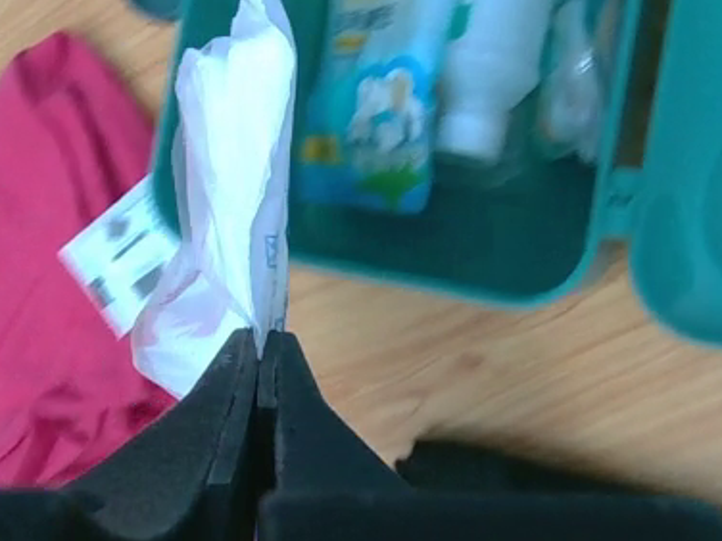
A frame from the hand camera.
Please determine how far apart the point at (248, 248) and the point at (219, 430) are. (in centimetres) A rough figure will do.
Roughly 5 cm.
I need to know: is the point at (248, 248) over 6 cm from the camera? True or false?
true
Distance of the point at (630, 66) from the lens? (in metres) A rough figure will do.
I'd say 0.26 m.
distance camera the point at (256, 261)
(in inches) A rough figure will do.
Estimated at 5 in.
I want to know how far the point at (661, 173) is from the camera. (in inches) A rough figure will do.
The camera is 10 in from the point at (661, 173).
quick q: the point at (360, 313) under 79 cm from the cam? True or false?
true
